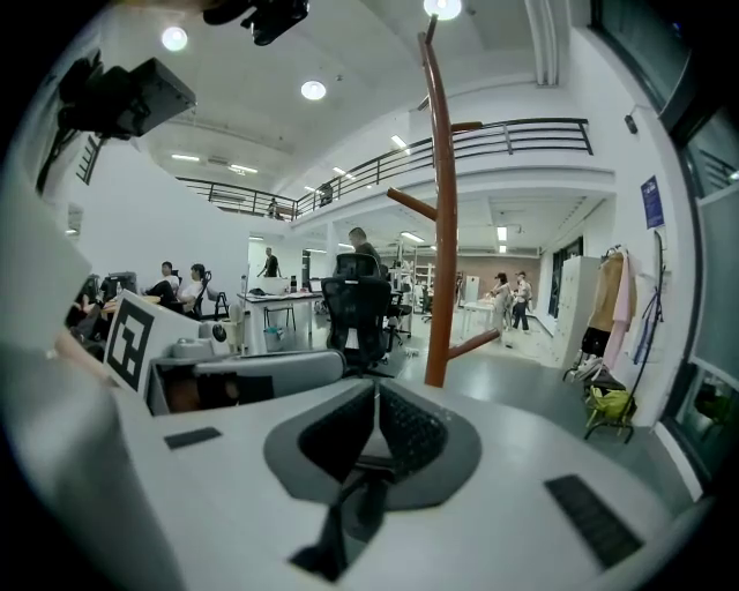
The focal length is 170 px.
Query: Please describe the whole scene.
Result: This is a wide, fisheye view of a large white indoor workspace with an upper level behind a dark railing. A brown wooden post with pegs stands near the middle, with black office chairs, desks and several people behind it. Clothes hang on the right, and part of the gripper, including a square black-and-white marker, fills the foreground.
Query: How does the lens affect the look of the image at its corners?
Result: Curved distortion with dark corners
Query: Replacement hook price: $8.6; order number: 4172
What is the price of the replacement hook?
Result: $8.6
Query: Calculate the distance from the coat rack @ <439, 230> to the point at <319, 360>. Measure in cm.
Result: 24
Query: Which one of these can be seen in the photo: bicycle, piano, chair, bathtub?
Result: Chair
